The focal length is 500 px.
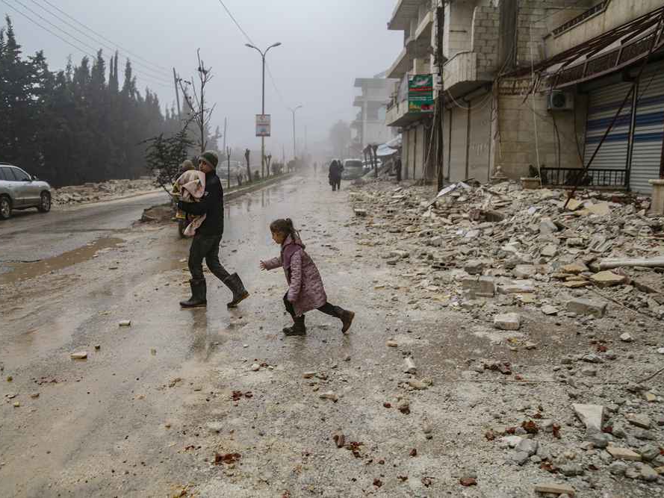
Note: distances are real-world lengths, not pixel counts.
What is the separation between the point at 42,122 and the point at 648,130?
30.6 metres

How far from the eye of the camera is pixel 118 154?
4014cm

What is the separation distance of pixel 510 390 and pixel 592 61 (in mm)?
11356

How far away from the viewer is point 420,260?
8.01 meters

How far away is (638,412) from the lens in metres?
3.20

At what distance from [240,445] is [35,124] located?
106ft

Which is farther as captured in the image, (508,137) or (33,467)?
(508,137)

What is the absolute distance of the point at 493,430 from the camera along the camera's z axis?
3.05 m

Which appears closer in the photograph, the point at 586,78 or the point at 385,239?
the point at 385,239

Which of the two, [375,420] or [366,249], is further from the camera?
[366,249]

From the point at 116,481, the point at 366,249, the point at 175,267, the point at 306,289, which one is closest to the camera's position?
the point at 116,481

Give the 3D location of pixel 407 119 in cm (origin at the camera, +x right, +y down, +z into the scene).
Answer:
(453, -779, 3022)

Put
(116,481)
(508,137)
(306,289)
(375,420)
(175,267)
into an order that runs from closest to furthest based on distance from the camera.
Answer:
(116,481) < (375,420) < (306,289) < (175,267) < (508,137)

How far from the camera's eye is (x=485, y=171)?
1799 cm

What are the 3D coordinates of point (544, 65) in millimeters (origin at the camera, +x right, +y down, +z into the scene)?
(6382, -5534, 15229)

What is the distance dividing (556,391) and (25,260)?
8.48m

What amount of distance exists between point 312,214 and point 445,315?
34.5ft

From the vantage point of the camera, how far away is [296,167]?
7774 centimetres

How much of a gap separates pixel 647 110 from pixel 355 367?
480 inches

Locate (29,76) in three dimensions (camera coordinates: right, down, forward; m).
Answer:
(-18.19, -10.37, 29.43)

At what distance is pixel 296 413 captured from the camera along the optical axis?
3.27 m

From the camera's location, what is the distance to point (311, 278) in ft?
15.4

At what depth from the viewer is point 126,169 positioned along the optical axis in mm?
41638
